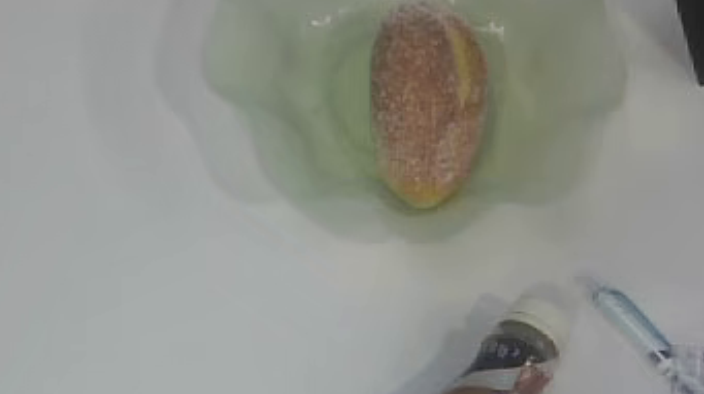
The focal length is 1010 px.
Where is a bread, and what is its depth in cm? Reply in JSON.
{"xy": [426, 60], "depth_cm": 51.0}
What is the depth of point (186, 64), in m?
0.566
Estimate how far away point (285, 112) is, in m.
0.549
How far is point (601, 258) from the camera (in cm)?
55.5
